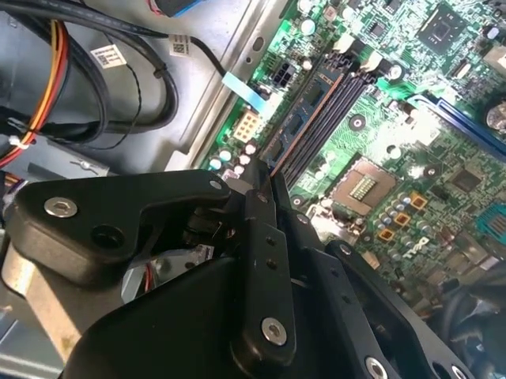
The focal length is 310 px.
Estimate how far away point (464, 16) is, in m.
0.19
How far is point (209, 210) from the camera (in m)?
0.11
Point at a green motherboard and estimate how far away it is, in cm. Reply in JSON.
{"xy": [389, 179], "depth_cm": 23.8}
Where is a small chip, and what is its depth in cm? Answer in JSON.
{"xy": [464, 181], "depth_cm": 24.1}
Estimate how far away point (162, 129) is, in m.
0.23
